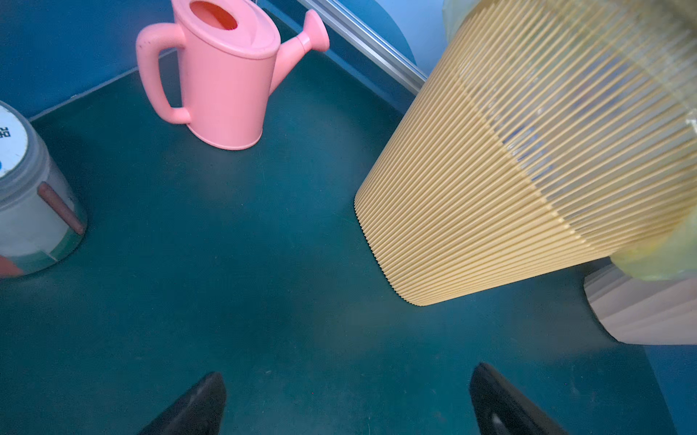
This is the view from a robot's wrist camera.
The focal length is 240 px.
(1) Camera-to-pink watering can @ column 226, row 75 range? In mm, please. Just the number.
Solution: 236
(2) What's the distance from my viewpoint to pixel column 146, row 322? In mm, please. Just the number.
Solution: 201
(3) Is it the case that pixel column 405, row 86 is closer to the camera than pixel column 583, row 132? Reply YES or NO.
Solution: NO
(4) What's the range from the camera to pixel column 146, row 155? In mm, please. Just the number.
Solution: 257
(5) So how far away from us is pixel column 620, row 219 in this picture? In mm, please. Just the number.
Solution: 152
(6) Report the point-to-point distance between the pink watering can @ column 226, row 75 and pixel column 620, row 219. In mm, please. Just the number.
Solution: 328
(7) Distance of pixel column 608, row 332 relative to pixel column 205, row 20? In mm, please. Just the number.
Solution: 857
